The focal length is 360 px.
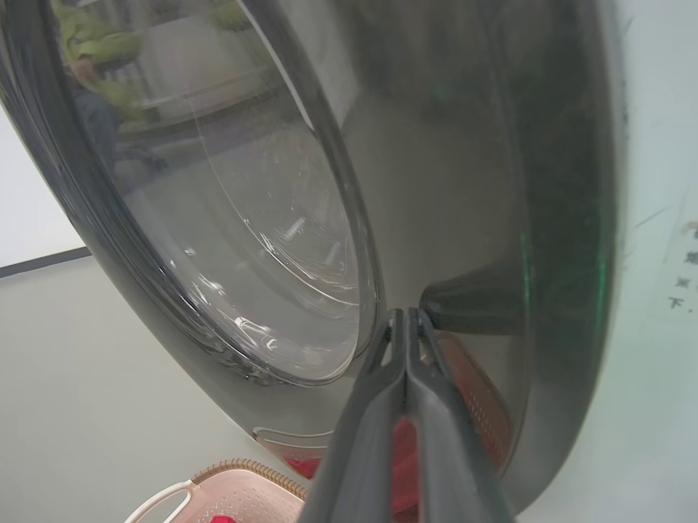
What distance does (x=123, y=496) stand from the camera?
556 mm

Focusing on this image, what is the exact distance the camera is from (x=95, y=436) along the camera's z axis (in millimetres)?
637

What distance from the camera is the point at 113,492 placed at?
0.565m

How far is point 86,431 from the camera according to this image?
65.1cm

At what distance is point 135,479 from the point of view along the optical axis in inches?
22.61

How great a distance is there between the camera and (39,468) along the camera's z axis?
23.84 inches

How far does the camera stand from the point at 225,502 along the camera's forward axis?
0.392m
